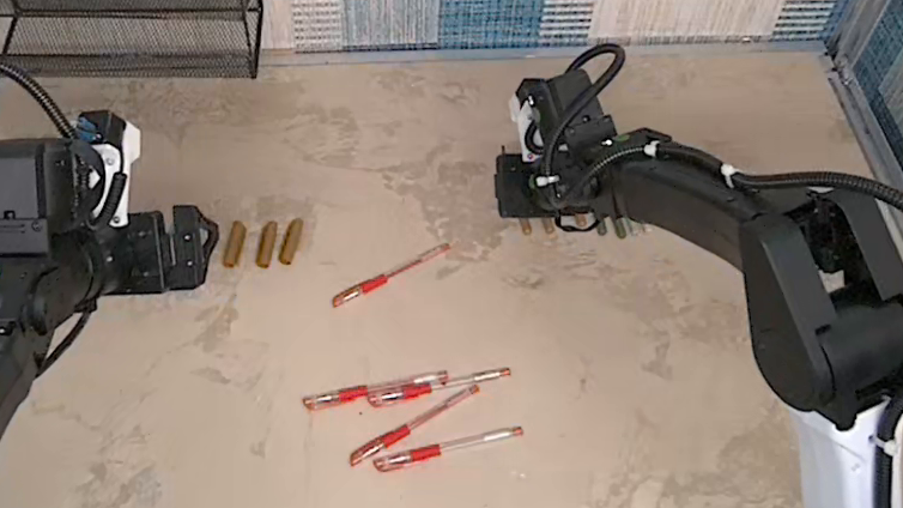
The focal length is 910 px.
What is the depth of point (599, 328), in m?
0.974
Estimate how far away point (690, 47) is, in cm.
126.5
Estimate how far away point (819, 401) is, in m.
0.567
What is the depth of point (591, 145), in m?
0.797
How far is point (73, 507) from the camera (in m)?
0.864
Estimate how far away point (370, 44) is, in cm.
125.2
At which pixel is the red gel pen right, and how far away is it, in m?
(414, 387), 0.935 m
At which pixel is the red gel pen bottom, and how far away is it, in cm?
(410, 454), 88.8 cm
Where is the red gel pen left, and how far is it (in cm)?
(370, 397), 92.1 cm
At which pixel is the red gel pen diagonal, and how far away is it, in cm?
(395, 435), 90.2 cm
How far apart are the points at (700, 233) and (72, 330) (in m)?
0.480
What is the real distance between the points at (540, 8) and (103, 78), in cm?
59.8
